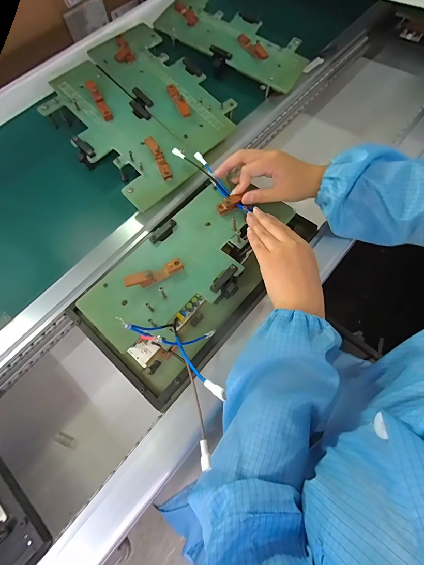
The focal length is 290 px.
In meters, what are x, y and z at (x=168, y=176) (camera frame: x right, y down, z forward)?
(-0.066, -0.166, 0.448)

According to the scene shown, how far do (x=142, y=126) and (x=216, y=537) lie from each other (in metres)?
0.534

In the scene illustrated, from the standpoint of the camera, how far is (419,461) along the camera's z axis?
6.66 inches

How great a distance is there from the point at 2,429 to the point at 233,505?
402 mm

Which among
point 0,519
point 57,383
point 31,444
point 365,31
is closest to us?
point 0,519

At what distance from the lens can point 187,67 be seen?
20.64 inches

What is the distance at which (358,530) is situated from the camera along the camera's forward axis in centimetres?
17.3

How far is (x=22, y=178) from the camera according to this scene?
0.480 metres

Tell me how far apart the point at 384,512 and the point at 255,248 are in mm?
265

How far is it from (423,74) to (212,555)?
3.447ft

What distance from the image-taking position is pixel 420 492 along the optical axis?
0.155 metres

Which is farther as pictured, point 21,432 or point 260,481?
point 21,432

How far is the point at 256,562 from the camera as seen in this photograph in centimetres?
20.5

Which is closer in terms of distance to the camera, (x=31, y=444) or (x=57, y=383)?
(x=31, y=444)

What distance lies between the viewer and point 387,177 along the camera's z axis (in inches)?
14.08

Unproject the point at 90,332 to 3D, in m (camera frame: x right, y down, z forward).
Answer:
(-0.164, 0.068, 0.393)

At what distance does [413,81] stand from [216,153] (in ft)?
2.255

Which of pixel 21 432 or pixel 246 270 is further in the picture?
pixel 21 432

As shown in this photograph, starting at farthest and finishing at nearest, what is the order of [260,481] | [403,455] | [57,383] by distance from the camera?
[57,383]
[260,481]
[403,455]

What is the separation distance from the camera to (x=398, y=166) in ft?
1.160

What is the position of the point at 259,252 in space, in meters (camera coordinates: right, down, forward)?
(0.059, -0.038, 0.352)

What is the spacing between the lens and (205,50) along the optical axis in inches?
21.31

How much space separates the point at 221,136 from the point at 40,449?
1.870 feet
